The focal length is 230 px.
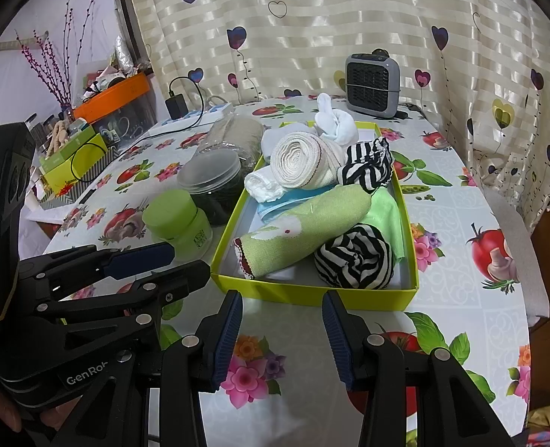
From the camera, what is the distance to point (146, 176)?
39.3 cm

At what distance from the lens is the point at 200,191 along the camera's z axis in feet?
0.700

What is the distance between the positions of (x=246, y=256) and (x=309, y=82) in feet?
1.843

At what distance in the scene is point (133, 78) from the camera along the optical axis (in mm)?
520

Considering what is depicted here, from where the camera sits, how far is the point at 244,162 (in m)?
0.258

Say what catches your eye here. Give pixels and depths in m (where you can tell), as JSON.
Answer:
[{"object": "box", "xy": [312, 293], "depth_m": 0.148}, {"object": "striped roll", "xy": [355, 262], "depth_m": 0.148}, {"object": "white roll", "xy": [261, 185], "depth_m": 0.214}, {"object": "cream roll", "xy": [304, 163], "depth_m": 0.176}, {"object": "green towel", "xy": [308, 227], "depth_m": 0.160}, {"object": "blue cloth", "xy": [282, 206]}]

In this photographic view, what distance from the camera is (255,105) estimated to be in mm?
579

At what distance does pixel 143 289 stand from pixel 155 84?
80.4 cm

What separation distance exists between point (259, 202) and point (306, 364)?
0.480 feet

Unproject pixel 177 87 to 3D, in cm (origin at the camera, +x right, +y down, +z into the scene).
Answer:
(-30.6, -43.3, 58.9)

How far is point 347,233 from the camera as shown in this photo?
0.556ft

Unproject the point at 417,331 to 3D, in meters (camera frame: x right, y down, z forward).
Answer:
(0.107, 0.079, 0.134)

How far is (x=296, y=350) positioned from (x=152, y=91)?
0.866 meters

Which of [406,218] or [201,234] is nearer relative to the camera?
[406,218]

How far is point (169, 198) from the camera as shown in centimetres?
20.1

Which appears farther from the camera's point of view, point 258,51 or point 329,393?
point 258,51

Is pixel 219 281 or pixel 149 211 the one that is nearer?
pixel 219 281

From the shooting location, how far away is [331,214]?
0.165m
